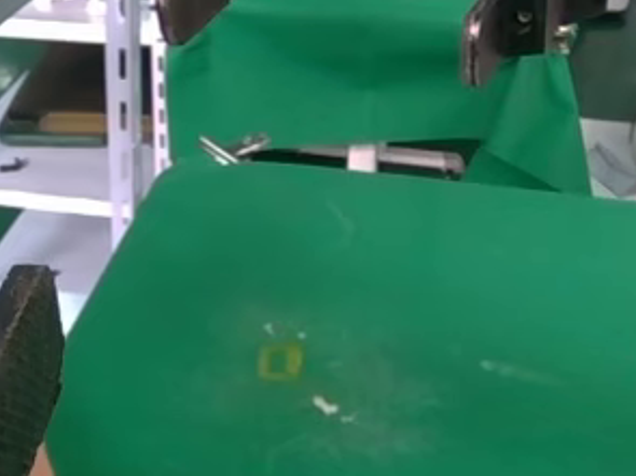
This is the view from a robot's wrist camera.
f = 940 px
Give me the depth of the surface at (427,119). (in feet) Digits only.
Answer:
4.6
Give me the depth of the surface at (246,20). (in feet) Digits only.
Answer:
4.4
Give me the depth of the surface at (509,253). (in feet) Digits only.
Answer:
2.7
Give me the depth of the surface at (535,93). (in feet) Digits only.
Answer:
4.4
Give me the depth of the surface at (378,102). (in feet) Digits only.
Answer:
4.6
